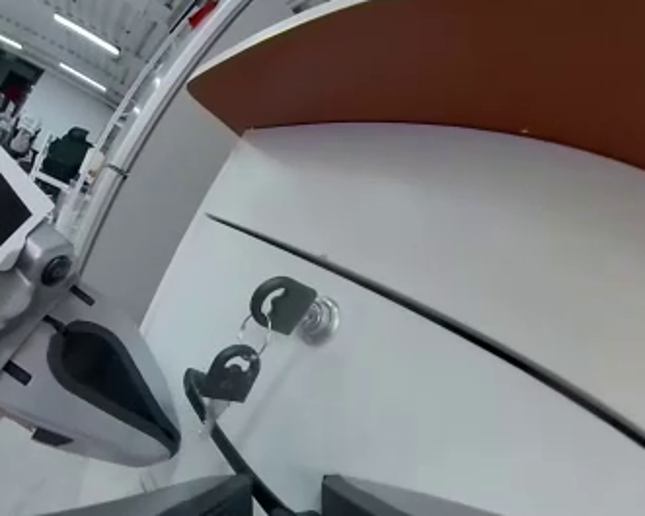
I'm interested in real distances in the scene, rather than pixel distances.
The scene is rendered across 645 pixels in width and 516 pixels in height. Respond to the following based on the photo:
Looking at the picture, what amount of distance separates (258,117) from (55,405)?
0.759 feet

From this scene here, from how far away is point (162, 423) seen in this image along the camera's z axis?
13.5cm

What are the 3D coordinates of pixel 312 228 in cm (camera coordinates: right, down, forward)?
(-0.5, -1.6, 15.9)

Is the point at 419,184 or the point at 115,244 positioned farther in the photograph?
the point at 115,244

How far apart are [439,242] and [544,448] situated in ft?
0.26

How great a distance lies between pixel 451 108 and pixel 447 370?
11.0 centimetres

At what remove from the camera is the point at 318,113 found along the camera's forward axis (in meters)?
0.19

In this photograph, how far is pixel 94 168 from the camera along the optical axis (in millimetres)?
1690

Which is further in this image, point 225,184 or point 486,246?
point 225,184

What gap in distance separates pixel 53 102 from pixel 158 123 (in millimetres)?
7732

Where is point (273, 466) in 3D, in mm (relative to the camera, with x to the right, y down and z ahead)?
(-21, 94, 110)

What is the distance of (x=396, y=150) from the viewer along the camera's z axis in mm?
148

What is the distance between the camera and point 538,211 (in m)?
0.10

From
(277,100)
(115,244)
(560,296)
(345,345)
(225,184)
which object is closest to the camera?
(560,296)

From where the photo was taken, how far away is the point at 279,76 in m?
0.17

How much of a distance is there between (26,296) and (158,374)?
9.0 centimetres

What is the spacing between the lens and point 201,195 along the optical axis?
0.99m

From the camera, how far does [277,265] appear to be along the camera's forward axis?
16.3 cm

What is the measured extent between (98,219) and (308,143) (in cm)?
87.6

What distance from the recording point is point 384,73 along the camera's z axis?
12.8 centimetres

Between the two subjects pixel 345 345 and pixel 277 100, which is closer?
pixel 345 345

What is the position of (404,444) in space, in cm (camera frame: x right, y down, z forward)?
(3.4, 7.1, 9.9)

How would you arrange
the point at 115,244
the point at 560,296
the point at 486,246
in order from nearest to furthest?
the point at 560,296 → the point at 486,246 → the point at 115,244
